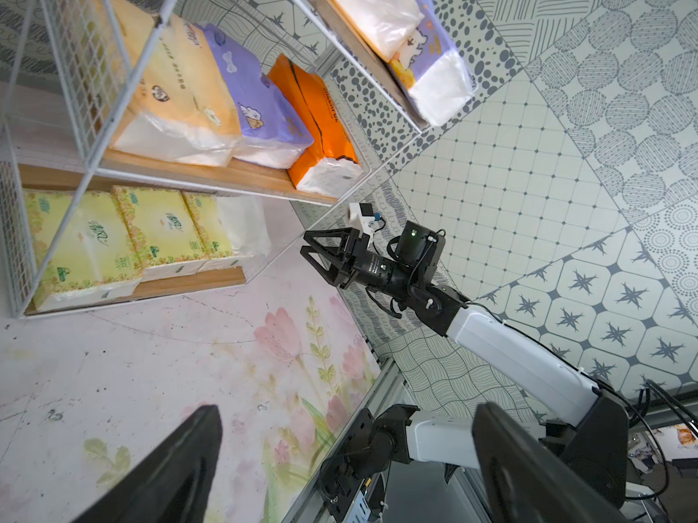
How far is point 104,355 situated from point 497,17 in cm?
87.1

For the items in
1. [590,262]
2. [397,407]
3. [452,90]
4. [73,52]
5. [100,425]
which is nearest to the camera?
[73,52]

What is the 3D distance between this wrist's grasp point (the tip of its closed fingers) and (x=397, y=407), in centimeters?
48.9

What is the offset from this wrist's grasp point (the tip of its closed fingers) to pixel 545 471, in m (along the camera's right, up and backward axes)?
(0.044, 0.004, 0.029)

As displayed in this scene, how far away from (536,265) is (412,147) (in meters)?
0.38

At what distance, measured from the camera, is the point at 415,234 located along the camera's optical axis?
44.5 cm

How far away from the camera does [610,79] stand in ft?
1.75

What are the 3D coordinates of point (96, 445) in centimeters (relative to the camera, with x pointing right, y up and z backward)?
(-27.2, -18.6, -31.8)

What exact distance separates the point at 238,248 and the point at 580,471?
558 millimetres

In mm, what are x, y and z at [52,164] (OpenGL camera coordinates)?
(-415, 127, -404)

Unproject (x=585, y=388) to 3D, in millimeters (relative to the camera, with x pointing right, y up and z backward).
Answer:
(294, -148, -369)

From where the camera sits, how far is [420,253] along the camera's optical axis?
0.45 metres

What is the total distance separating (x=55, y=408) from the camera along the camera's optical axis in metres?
0.31

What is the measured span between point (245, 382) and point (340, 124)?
0.40 m

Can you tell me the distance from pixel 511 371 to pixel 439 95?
35.1cm

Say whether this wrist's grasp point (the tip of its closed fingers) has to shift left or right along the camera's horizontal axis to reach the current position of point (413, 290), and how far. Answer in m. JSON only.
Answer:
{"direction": "right", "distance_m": 0.100}

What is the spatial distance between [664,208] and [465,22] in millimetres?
516

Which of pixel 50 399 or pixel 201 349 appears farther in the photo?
pixel 201 349

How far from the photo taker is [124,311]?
396mm

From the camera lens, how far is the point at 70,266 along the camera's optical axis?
12.76 inches

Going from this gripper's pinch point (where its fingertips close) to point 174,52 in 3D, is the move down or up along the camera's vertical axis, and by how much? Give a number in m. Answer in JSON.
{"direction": "up", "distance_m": 0.209}

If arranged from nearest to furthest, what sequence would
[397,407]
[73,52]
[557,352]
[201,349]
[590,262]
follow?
[73,52], [201,349], [397,407], [590,262], [557,352]

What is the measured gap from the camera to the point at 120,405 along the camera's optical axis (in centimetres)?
34.8

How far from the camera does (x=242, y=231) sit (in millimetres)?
532

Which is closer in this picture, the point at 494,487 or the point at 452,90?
the point at 494,487

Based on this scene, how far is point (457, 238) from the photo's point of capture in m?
0.71
